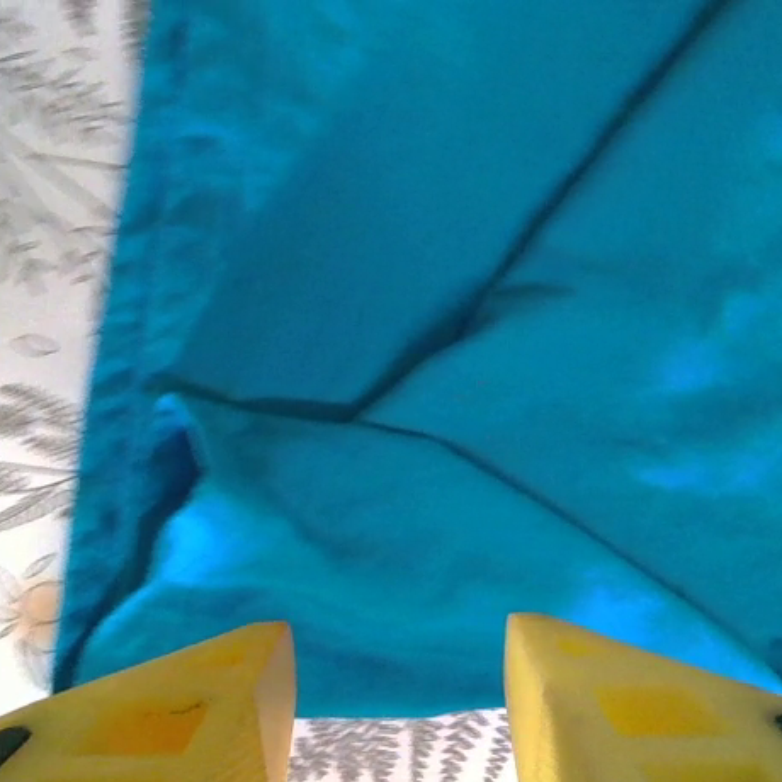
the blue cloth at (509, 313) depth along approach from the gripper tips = 14.6cm
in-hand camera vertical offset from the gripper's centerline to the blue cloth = 0.3cm up
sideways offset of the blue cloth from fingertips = 3.8cm to the right
